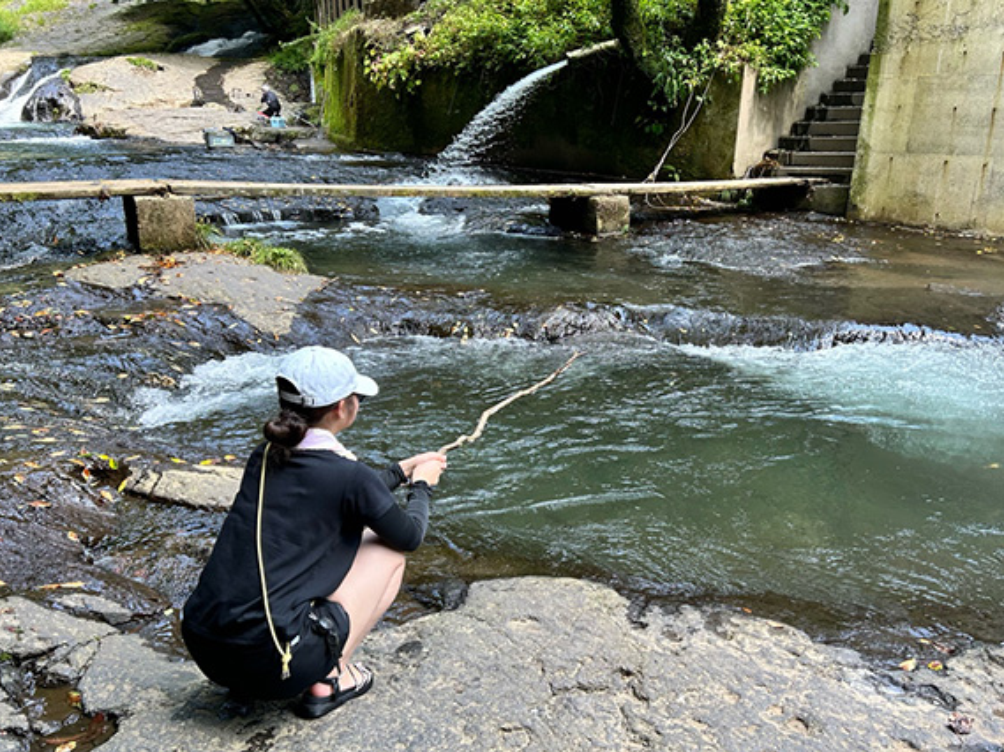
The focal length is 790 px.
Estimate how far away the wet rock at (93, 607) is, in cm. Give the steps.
Opposite edges: (58, 597), (133, 618)
Physical size ≈ 29.7 cm
Size in the image = √((133 - 58)² + (618 - 597)²) = 78 px
Depth = focal length × physical size / size in the image = 790 × 29.7 / 78 = 300.8 cm
